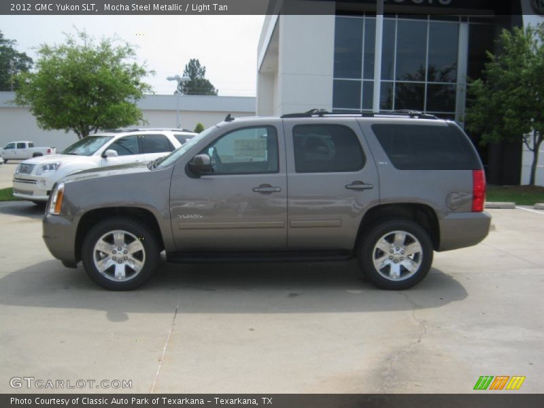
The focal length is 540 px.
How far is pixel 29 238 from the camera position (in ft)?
30.3

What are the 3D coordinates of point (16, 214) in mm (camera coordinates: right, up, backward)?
(-5647, -233, -12008)

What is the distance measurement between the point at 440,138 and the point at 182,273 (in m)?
3.62

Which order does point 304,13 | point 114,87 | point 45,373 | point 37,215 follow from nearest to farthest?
point 45,373, point 37,215, point 114,87, point 304,13

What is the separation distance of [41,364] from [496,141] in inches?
711

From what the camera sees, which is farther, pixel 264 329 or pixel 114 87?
pixel 114 87

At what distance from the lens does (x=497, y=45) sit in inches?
838

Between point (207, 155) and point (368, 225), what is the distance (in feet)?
6.71

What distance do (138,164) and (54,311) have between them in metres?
2.09

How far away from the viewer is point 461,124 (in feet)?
73.1

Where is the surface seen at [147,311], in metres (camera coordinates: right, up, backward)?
(-1.25, -1.09, -5.48)

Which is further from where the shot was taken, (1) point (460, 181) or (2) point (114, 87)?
(2) point (114, 87)

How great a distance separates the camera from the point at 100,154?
1220 centimetres

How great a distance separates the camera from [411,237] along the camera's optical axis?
6227mm

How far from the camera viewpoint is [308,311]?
5602 mm

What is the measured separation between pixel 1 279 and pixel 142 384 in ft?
11.8

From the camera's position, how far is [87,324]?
509 cm

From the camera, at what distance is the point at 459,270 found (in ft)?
23.9

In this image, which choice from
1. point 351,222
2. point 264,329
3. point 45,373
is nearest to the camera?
point 45,373

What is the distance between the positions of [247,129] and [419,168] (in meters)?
2.05

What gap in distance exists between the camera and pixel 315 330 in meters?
5.05

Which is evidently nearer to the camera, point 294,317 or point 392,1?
point 294,317

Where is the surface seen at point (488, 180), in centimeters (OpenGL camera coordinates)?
(873, 95, -2188)
